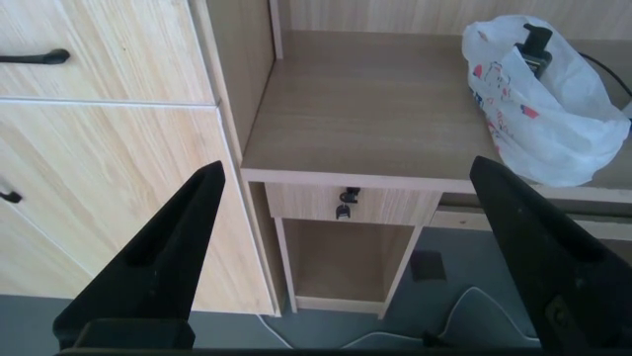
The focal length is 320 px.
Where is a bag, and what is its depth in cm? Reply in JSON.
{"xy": [548, 109], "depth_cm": 41.8}
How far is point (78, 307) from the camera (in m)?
0.069
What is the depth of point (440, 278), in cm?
108.3
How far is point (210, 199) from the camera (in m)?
0.116
